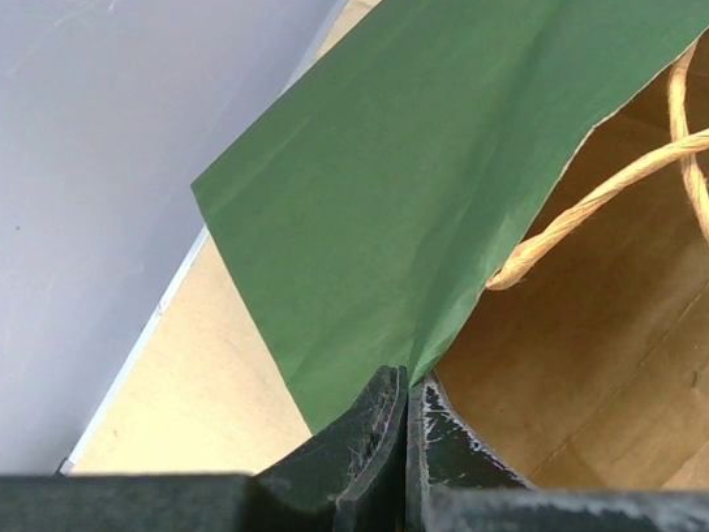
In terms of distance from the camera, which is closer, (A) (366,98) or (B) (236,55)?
(A) (366,98)

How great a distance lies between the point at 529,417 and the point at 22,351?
34.3 centimetres

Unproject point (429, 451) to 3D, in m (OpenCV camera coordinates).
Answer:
(0.012, 0.029, 0.085)

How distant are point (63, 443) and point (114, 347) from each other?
8.0 centimetres

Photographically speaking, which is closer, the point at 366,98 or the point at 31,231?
the point at 366,98

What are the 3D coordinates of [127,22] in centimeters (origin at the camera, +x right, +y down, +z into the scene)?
(-14.3, -15.5, 38.7)

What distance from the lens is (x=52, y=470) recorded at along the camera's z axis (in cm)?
45.4

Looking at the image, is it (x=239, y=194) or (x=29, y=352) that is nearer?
(x=239, y=194)

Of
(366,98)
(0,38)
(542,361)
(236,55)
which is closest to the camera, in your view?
(366,98)

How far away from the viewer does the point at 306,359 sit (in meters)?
0.19

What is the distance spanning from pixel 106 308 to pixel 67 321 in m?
0.03

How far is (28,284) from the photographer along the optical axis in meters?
0.40

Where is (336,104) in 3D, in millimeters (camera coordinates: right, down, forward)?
(-6, -64, 230)

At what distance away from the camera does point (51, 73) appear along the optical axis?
35.9cm

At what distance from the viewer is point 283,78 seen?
492mm

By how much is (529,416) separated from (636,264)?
0.281ft

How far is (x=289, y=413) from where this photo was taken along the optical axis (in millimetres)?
379

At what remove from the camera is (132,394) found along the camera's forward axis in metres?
0.42

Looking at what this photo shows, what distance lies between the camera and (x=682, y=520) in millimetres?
29

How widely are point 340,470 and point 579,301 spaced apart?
0.20 meters

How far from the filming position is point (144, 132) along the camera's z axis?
1.409 feet

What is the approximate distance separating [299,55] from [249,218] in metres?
0.30

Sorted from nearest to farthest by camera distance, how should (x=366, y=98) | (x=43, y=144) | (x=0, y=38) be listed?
1. (x=366, y=98)
2. (x=0, y=38)
3. (x=43, y=144)
